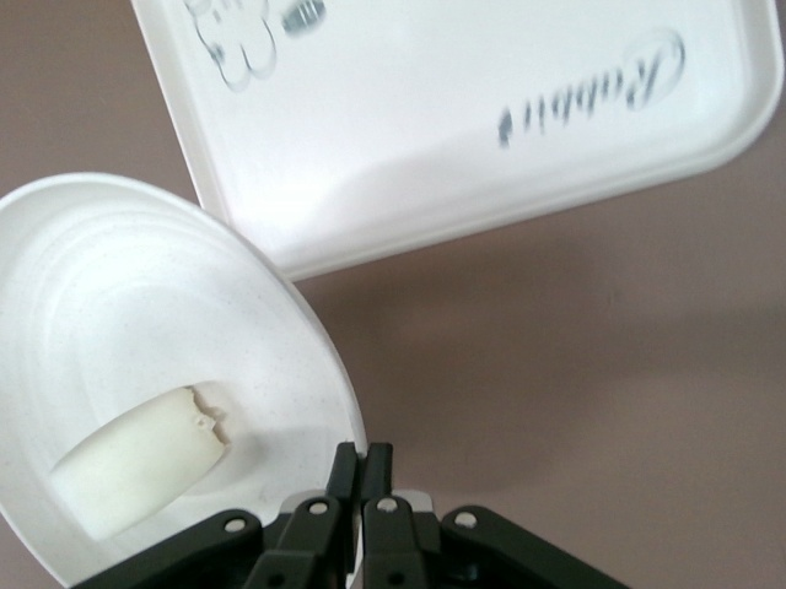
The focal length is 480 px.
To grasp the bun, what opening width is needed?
37 mm
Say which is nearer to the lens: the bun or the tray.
the bun
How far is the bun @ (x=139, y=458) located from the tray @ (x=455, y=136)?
205 mm
